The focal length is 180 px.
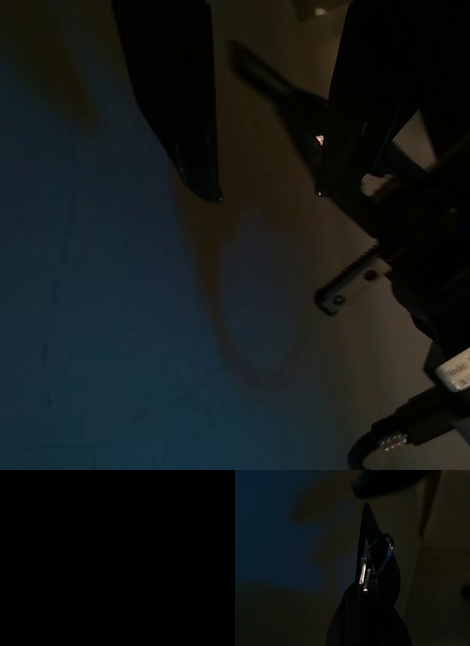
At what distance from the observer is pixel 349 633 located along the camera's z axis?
65 millimetres

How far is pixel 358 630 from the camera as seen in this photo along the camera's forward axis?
0.067 metres

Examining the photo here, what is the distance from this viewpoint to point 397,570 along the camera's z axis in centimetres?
7.1

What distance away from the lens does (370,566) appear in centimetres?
8.4

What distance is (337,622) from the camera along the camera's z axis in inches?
2.78

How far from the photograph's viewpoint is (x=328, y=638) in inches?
2.65

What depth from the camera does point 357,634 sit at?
0.213 feet

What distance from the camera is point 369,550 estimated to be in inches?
3.17

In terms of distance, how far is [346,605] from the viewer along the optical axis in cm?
7.7
